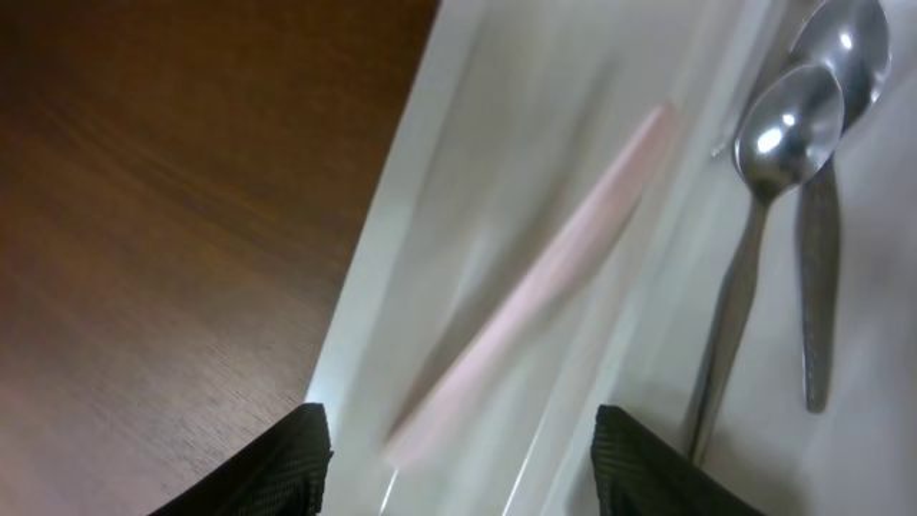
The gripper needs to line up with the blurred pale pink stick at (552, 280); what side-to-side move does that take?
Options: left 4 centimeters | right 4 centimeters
right 4 centimeters
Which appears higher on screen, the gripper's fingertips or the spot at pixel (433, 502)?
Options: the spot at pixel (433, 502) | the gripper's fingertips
the gripper's fingertips
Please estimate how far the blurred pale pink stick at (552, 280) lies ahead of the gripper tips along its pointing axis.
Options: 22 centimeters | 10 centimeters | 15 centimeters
10 centimeters
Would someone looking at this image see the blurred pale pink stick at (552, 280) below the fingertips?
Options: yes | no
no
